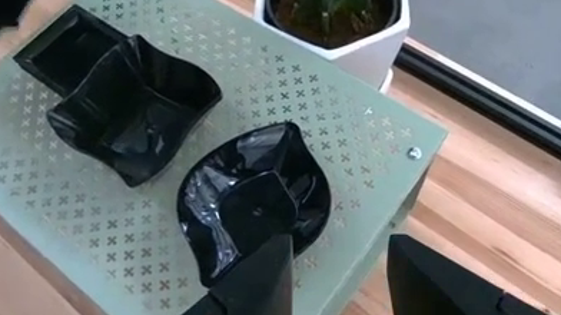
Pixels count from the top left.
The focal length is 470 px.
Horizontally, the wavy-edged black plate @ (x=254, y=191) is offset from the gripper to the left.
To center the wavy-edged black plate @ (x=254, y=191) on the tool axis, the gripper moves 0.039 meters left and 0.053 meters down.
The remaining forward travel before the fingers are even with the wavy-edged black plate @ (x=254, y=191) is 0.160 meters.
